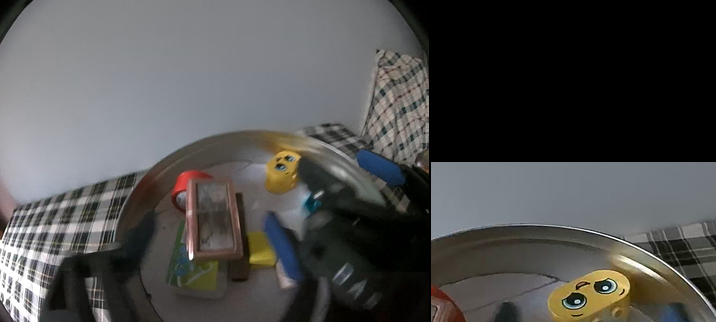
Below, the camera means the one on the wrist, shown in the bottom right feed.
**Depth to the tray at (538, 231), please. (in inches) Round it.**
9 in

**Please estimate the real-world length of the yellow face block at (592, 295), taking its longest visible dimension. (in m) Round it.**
0.06 m

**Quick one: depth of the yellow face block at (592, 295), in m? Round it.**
0.20 m

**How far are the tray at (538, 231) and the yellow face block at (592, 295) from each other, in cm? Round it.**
7 cm

